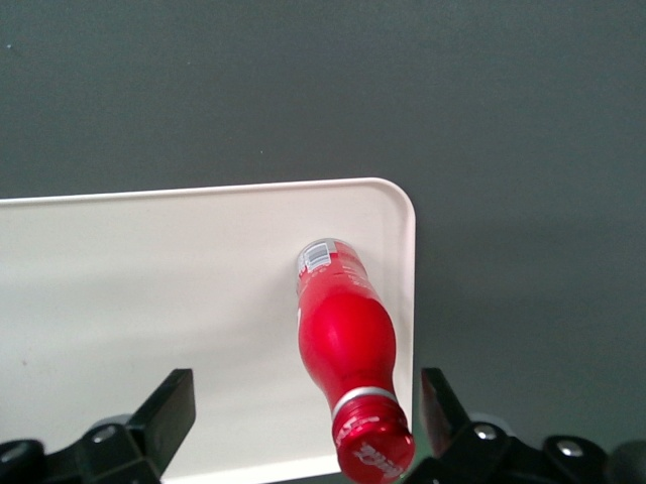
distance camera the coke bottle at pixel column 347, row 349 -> 16.8 centimetres
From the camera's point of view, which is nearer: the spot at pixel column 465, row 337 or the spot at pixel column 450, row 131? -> the spot at pixel column 450, row 131
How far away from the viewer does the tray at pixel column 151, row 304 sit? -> 29.5 centimetres
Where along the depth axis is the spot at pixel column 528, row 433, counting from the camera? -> 37.0 centimetres
